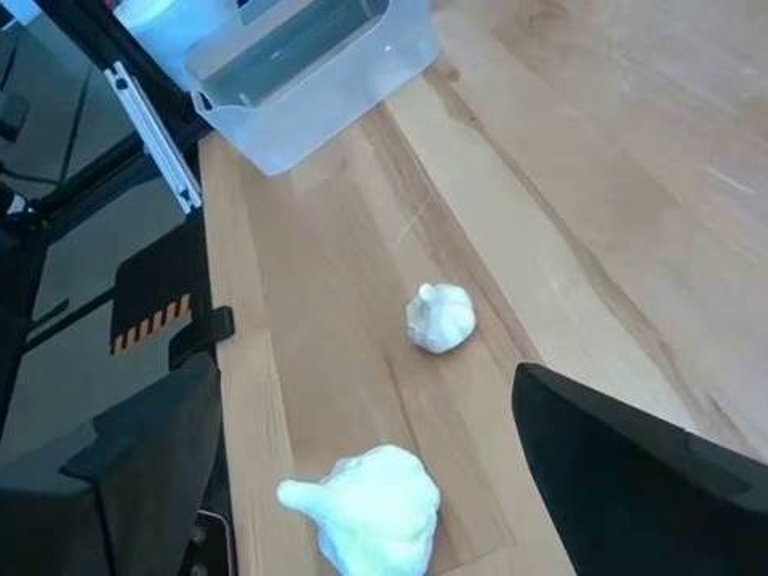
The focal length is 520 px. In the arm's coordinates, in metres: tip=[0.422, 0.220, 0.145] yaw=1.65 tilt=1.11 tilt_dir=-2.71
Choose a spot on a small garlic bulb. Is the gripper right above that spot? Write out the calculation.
Small garlic bulb: pixel (439, 311)
Going straight down, the gripper lands at: (559, 519)
Offset right in the image ≈ -0.028 m
Offset up in the image ≈ 0.098 m
Image right, in the arm's axes = (cos(yaw), sin(yaw)) = (cos(1.65), sin(1.65)) = (-0.079, 0.997)
Image up, in the arm's axes = (-sin(yaw), cos(yaw)) = (-0.997, -0.079)
Move = offset right × image right + offset up × image up = -0.028 × (-0.079, 0.997) + 0.098 × (-0.997, -0.079) = (-0.095, -0.036) m
Goal = tip + move = (0.422, 0.220) + (-0.095, -0.036) = (0.327, 0.184) m
Distance to move = √((-0.095)² + (-0.036)²) = 0.102 m
Lined up (within 0.02 m)? 0.102 ≥ 0.02, so no
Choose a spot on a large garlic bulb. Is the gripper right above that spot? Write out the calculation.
Large garlic bulb: pixel (372, 504)
Going straight down, the gripper lands at: (559, 519)
Offset right in the image ≈ -0.059 m
Offset up in the image ≈ 0.004 m
Image right, in the arm's axes = (cos(yaw), sin(yaw)) = (cos(1.65), sin(1.65)) = (-0.079, 0.997)
Image up, in the arm's axes = (-sin(yaw), cos(yaw)) = (-0.997, -0.079)
Move = offset right × image right + offset up × image up = -0.059 × (-0.079, 0.997) + 0.004 × (-0.997, -0.079) = (0.001, -0.059) m
Goal = tip + move = (0.422, 0.220) + (0.001, -0.059) = (0.423, 0.161) m
Distance to move = √(0.001² + (-0.059)²) = 0.059 m
Lined up (within 0.02 m)? 0.059 ≥ 0.02, so no
